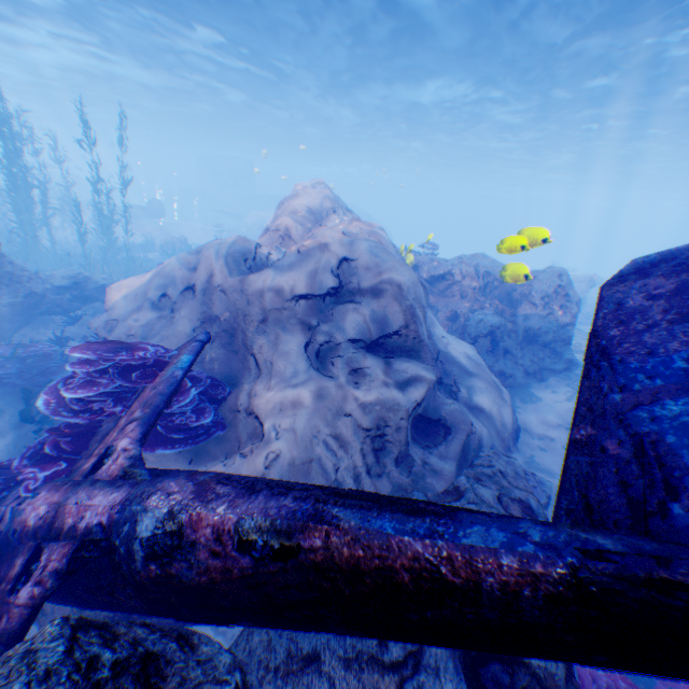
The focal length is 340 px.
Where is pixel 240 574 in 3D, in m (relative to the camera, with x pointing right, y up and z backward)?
(-0.58, -1.28, -1.91)

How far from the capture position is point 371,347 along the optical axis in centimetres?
588

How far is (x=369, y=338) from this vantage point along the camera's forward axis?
5.80 meters

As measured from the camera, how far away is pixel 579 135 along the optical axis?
27.5 m

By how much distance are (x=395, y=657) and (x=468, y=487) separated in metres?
1.73

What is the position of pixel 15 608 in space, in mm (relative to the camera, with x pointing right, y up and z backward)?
(-2545, -2045, -2666)

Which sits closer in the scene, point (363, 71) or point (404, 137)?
point (363, 71)

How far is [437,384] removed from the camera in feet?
23.7

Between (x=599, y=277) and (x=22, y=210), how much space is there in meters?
38.7

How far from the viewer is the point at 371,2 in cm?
1397

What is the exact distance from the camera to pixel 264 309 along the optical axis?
230 inches

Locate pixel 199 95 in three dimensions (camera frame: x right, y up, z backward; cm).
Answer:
(-1195, 2057, -2844)

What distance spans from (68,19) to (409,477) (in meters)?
28.0

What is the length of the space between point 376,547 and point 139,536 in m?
1.79

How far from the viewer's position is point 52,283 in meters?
10.5

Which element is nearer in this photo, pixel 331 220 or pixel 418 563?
pixel 418 563

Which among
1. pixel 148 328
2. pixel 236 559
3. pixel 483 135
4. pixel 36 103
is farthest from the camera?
pixel 36 103

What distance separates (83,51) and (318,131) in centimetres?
2007

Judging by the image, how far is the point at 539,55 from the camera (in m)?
16.5

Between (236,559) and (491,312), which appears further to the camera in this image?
(491,312)

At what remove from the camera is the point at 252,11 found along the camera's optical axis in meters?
15.5

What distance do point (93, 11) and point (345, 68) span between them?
42.4 ft

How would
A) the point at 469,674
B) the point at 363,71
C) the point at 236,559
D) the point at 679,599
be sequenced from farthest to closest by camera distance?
the point at 363,71 > the point at 469,674 > the point at 236,559 > the point at 679,599
